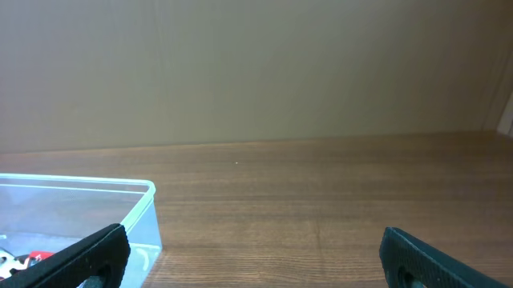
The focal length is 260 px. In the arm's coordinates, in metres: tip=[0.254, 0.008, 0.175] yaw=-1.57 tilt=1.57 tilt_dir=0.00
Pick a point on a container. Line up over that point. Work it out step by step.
Container: pixel (58, 208)
Where the gripper would land: below the image
Error right in the image ≈ -0.289 m
Error up in the image ≈ 0.217 m
Image right, in the arm's axes = (cos(yaw), sin(yaw)) = (cos(-1.57), sin(-1.57)) = (0.001, -1.000)
Image up, in the arm's axes = (-sin(yaw), cos(yaw)) = (1.000, 0.001)
Move = error right · image right + error up · image up = -0.289 · (0.001, -1.000) + 0.217 · (1.000, 0.001) = (0.217, 0.289) m
Goal = tip + move = (0.254, 0.008) + (0.217, 0.289) = (0.471, 0.297) m
Distance to move = √(0.217² + 0.289²) = 0.361 m
Lined up before moving (within 0.02 m)? 0.361 ≥ 0.02, so no
